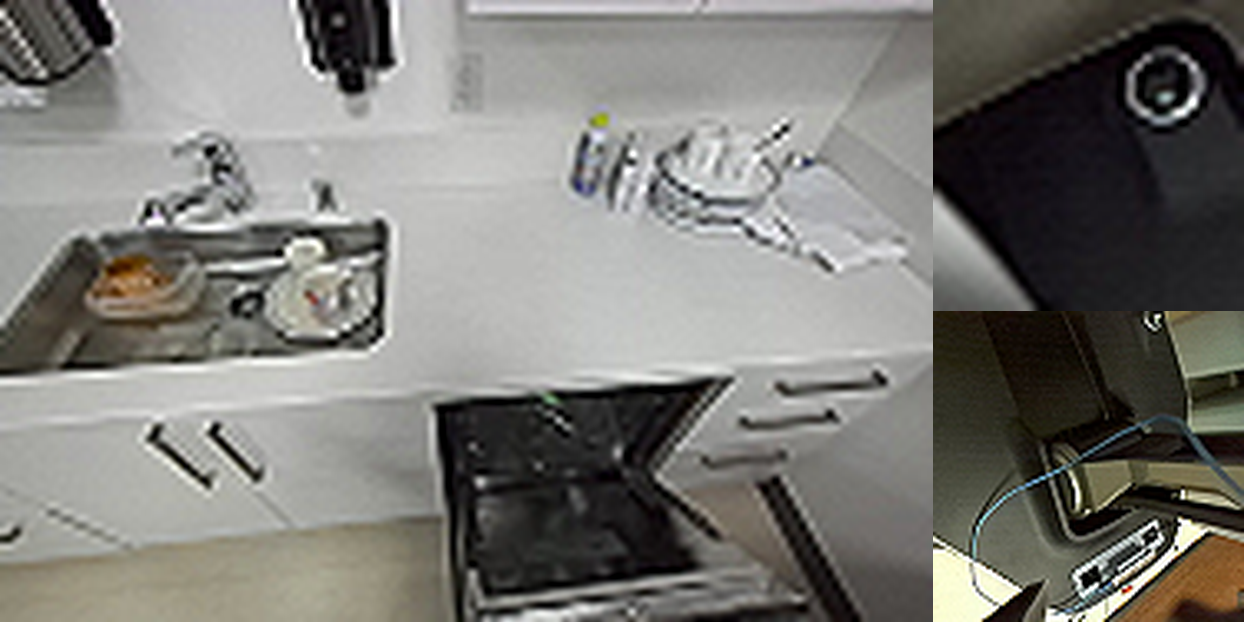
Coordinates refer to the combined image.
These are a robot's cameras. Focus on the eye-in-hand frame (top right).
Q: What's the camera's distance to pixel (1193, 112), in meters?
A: The camera sees pixel (1193, 112) at a depth of 0.553 meters.
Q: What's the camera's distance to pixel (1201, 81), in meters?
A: The camera sees pixel (1201, 81) at a depth of 0.552 meters.
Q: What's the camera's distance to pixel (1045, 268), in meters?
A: The camera sees pixel (1045, 268) at a depth of 0.593 meters.
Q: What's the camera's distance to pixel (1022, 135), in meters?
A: The camera sees pixel (1022, 135) at a depth of 0.600 meters.
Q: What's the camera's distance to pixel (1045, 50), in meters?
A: The camera sees pixel (1045, 50) at a depth of 0.854 meters.
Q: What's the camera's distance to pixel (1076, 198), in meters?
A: The camera sees pixel (1076, 198) at a depth of 0.584 meters.
